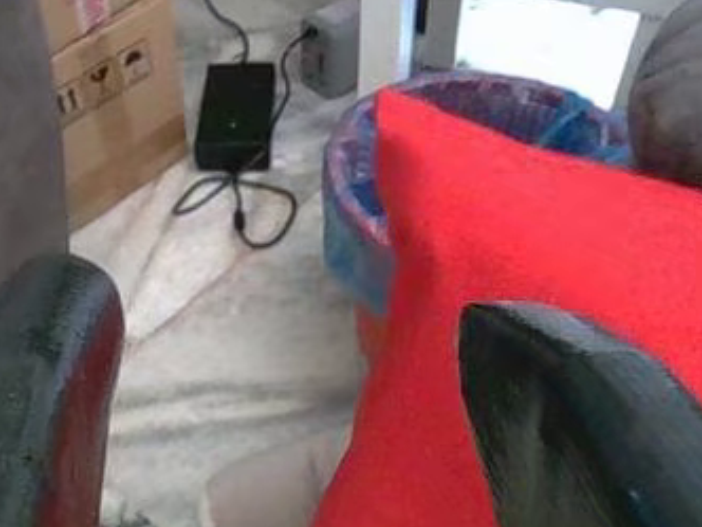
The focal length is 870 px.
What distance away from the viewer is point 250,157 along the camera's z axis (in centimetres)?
108.9

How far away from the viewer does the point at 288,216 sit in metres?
1.050

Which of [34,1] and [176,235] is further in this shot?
[176,235]

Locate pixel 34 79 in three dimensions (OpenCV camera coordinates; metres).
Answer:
(-0.253, -0.148, 0.662)

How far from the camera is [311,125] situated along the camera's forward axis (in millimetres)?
1166

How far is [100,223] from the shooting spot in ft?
3.380

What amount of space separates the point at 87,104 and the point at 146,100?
0.315 feet

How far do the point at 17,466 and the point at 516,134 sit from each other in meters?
0.792

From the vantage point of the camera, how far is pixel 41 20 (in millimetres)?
655

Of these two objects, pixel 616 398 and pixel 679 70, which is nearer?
pixel 616 398

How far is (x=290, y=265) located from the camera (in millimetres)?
1000

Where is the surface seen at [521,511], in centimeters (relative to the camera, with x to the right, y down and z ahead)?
(1.7, 2.5, 9.1)

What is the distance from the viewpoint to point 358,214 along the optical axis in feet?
2.256

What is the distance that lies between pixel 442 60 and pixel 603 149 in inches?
20.15

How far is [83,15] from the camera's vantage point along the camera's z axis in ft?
2.888

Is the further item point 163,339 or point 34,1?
point 163,339

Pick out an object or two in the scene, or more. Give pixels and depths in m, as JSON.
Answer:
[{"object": "pillow", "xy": [561, 468], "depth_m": 0.079}]
